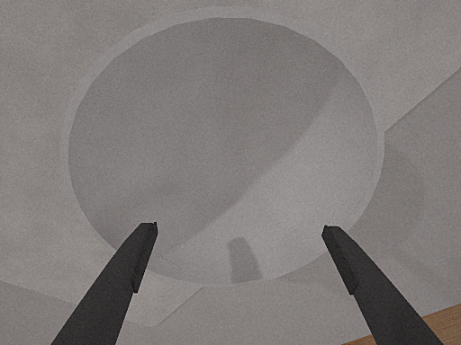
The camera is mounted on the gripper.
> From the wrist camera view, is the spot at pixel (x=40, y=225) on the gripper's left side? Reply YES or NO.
YES
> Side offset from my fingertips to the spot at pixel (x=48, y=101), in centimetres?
Just about 10.3 centimetres left.
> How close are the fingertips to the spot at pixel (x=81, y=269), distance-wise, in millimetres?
It measures 161 millimetres.
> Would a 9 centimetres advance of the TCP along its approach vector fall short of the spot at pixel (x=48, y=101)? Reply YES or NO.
NO
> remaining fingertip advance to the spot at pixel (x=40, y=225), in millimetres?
I'd say 44 millimetres.
